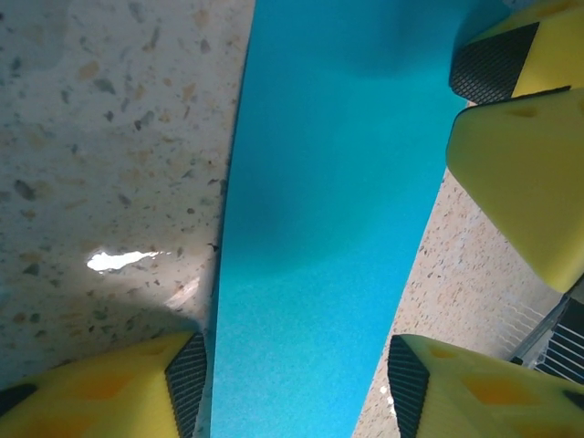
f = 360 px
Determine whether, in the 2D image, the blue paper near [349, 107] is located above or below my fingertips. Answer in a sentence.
The blue paper near [349, 107] appears above the fingertips in the 2D image.

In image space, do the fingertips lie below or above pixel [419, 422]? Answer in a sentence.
The fingertips appear above pixel [419, 422] in the shot.

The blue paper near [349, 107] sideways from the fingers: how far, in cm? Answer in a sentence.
The left-right offset of the blue paper near [349, 107] with respect to the end effector is 1.4 centimeters to the right.

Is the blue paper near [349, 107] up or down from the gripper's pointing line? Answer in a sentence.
To aim directly at the blue paper near [349, 107], the end effector must shift, in its own frame, up.

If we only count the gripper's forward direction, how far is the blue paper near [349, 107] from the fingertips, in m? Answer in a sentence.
Measured along the approach axis, the fingertips are short of the blue paper near [349, 107] by 0.031 meters.

